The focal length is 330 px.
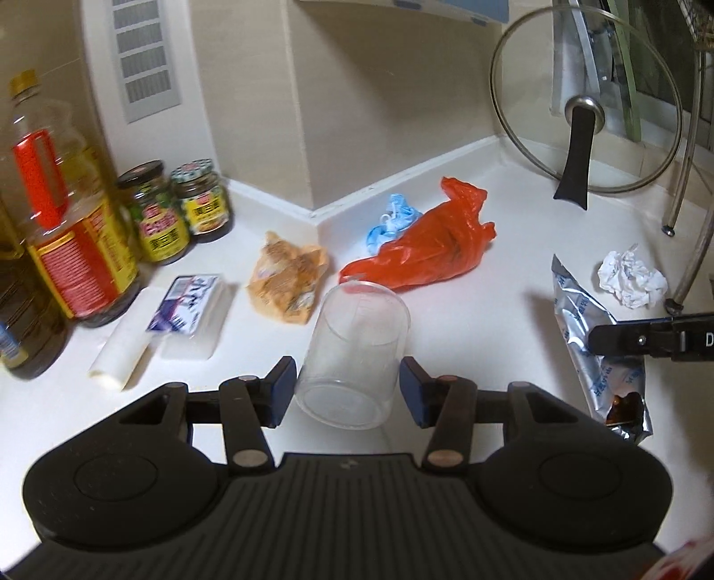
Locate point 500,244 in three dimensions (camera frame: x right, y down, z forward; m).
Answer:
(0.176, -0.043, 0.354)

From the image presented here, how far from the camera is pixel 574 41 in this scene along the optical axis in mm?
360

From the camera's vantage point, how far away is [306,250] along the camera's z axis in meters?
0.320

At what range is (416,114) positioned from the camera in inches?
14.37

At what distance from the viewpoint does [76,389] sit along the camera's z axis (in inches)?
9.06

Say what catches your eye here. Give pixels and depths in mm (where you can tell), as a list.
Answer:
- oil bottles (67, 214): 230 mm
- clear plastic cup (354, 350)
- orange bag (430, 238): 281 mm

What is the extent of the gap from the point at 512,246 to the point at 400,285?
16.7 cm

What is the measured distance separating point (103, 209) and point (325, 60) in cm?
26.6

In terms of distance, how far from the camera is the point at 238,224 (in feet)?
1.449

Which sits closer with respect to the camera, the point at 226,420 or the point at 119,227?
the point at 226,420

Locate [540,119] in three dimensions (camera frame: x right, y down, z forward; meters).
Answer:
(0.353, -0.299, 0.483)

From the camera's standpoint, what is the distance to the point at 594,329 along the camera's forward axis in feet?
0.530

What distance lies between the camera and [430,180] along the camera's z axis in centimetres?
41.8

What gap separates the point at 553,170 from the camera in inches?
19.74

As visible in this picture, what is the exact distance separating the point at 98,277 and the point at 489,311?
38.5cm

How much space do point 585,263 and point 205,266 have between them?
44.9 cm

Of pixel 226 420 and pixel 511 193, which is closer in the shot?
pixel 226 420

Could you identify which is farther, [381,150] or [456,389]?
[381,150]
